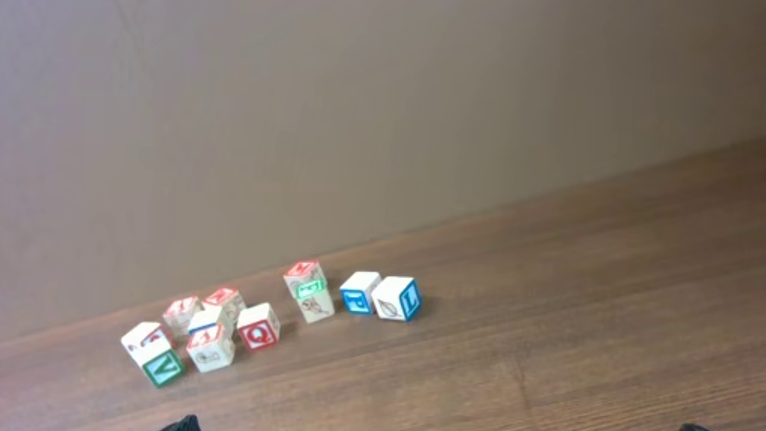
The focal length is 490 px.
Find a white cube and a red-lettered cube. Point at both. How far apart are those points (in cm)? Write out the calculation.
White cube: at (397, 295), depth ~ 43.7 cm
Red-lettered cube: at (259, 328), depth ~ 46.2 cm
Difference across the image ~ 13.8 cm
Depth difference = 46.2 - 43.7 = 2.5 cm
Total distance = sqrt(difference across the image**2 + depth difference**2) = sqrt(13.8**2 + 2.5**2) = 14.0 cm
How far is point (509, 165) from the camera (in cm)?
60.6
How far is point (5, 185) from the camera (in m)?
0.55
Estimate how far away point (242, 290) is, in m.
0.60
